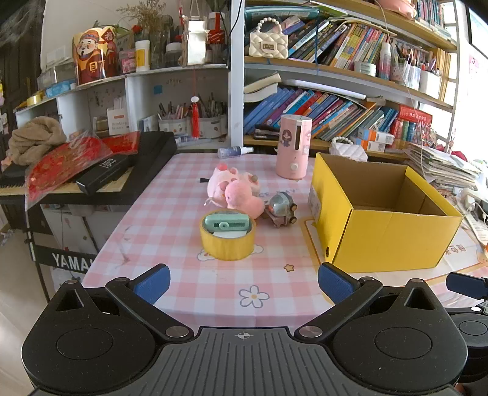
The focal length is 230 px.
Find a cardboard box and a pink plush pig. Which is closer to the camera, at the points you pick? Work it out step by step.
Cardboard box: at (380, 217), depth ≈ 26.2 cm
Pink plush pig: at (239, 197), depth ≈ 38.8 cm
Comparison: 26.2 < 38.8
Answer: cardboard box
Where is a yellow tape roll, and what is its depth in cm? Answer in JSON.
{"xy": [229, 249], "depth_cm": 33.6}
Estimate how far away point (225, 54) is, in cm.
64.8
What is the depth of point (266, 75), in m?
0.798
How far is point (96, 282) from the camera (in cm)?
28.6
